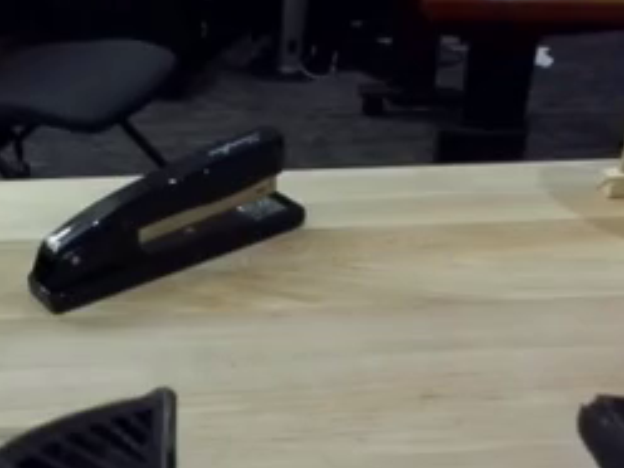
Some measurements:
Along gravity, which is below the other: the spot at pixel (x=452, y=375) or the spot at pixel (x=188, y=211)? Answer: the spot at pixel (x=452, y=375)
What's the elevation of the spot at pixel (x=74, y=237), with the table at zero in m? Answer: ~0.036 metres
